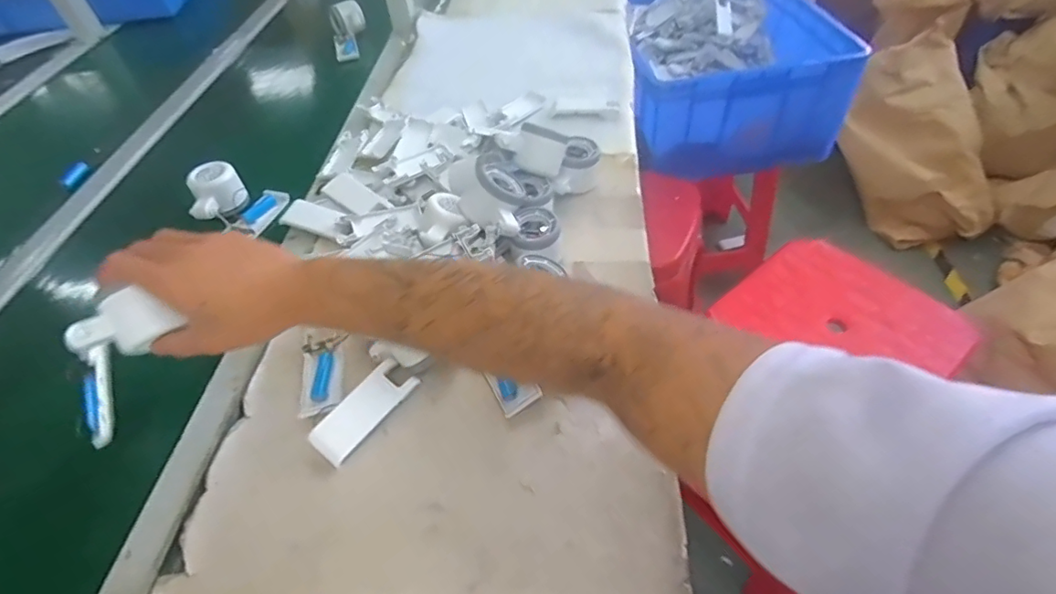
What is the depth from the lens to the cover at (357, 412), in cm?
48.7
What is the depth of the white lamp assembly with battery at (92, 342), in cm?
44.8
